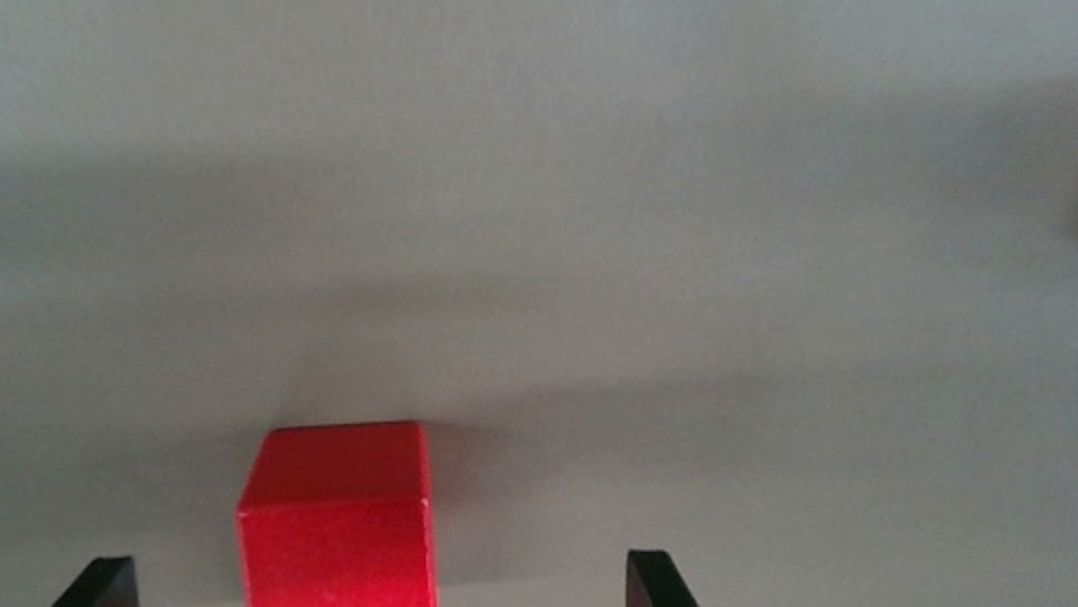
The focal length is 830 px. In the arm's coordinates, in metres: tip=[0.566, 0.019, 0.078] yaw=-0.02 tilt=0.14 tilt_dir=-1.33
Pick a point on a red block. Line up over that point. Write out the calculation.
Red block: at (335, 505)
Where the gripper would land: (394, 402)
Error right in the image ≈ -0.015 m
Error up in the image ≈ -0.009 m
Image right, in the arm's axes = (cos(yaw), sin(yaw)) = (cos(-0.02), sin(-0.02)) = (1.000, -0.020)
Image up, in the arm's axes = (-sin(yaw), cos(yaw)) = (0.020, 1.000)
Move = error right × image right + error up × image up = -0.015 × (1.000, -0.020) + (-0.009) × (0.020, 1.000) = (-0.015, -0.009) m
Target = tip + move = (0.566, 0.019) + (-0.015, -0.009) = (0.551, 0.010) m
Length of the move = √((-0.015)² + (-0.009)²) = 0.017 m
Lined up to begin with (within 0.02 m)? 0.017 < 0.02, so yes
